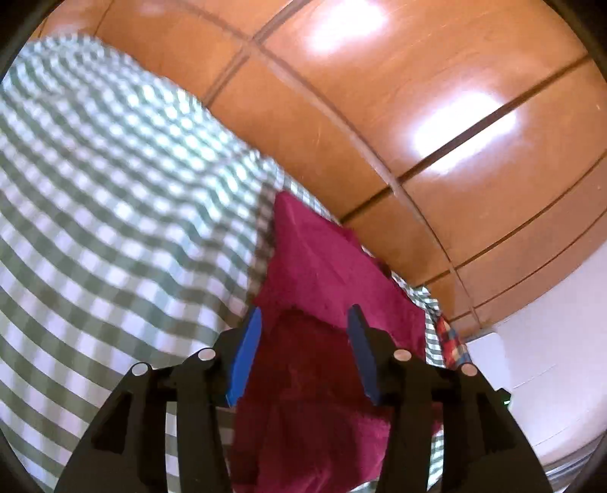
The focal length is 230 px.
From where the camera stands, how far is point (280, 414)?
0.159 m

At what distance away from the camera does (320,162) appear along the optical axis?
0.431 meters

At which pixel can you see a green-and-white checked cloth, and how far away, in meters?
(114, 197), 0.152 meters

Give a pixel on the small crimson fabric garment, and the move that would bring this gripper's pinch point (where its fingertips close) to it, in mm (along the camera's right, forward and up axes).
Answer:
(323, 266), offset (25, 140, 20)

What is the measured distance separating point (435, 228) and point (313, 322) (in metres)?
0.464

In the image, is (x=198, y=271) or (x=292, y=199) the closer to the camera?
(x=198, y=271)

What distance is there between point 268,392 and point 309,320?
84mm

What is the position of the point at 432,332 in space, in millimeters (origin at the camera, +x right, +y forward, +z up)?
(380, 573, -230)

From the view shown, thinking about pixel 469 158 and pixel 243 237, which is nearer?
pixel 243 237

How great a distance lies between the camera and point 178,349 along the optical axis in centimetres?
13.6

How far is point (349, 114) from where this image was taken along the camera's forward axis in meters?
0.357

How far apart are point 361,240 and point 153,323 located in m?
0.513

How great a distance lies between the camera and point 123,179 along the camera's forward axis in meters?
0.165

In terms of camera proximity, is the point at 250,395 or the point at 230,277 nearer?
the point at 250,395

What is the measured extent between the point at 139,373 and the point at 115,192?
0.174 meters

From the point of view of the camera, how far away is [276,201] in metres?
0.294

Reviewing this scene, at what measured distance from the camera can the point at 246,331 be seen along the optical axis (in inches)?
3.79

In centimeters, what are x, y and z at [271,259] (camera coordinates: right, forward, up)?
(-3.2, 24.9, -0.7)

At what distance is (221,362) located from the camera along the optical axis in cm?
7.6
